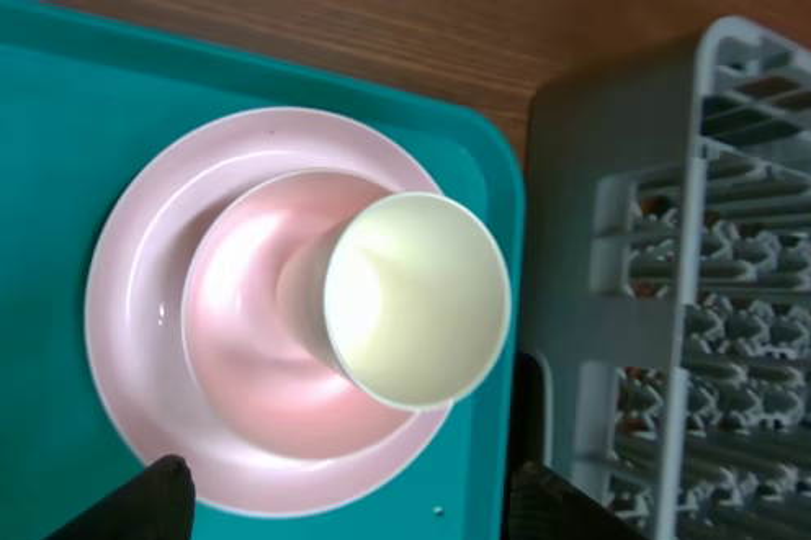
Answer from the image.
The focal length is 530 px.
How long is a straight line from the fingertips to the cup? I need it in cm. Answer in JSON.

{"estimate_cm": 17.2}

